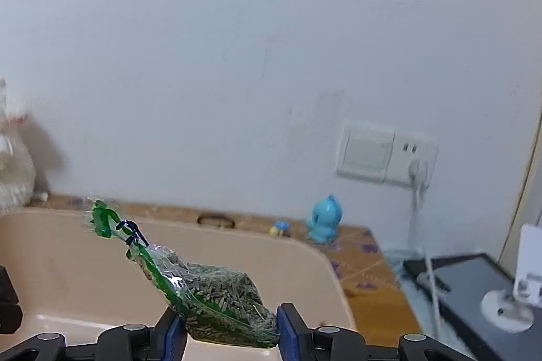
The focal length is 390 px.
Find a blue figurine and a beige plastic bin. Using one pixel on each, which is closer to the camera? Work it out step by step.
Blue figurine: pixel (324, 221), depth ≈ 58.9 cm
Beige plastic bin: pixel (76, 283), depth ≈ 35.7 cm
Depths: 35.7 < 58.9
Closer to the camera: beige plastic bin
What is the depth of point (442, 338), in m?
0.501
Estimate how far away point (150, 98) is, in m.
0.606
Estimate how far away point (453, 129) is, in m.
0.603
